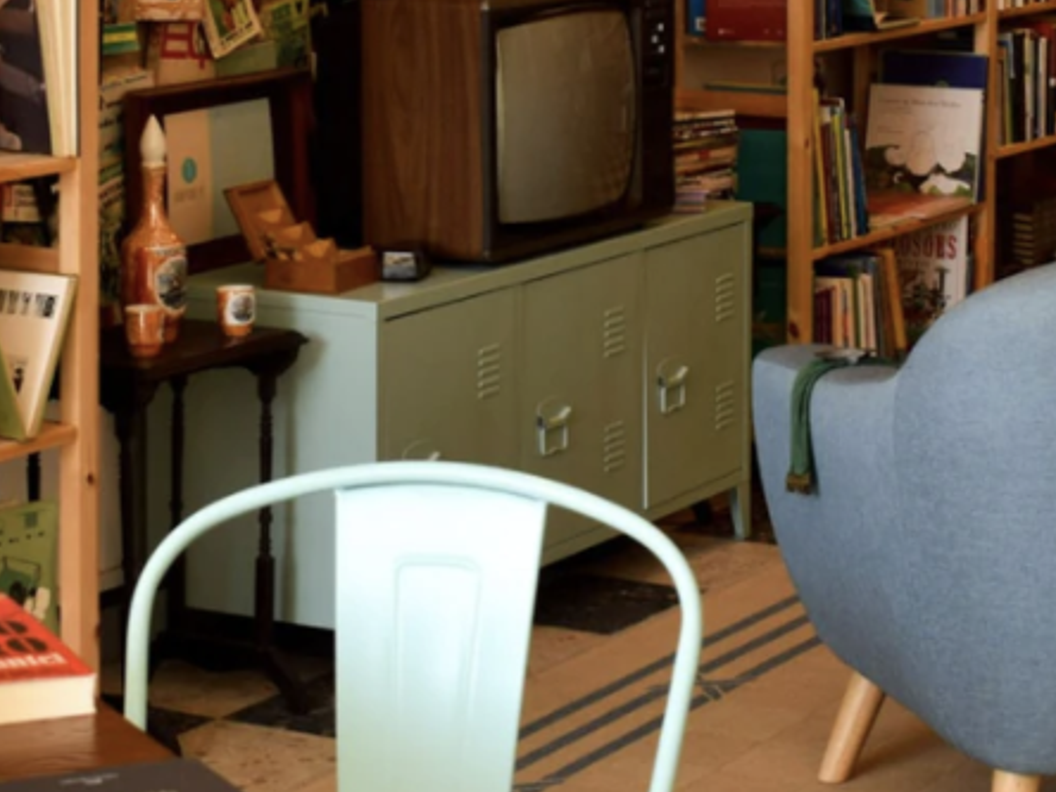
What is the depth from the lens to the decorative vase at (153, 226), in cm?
454.7
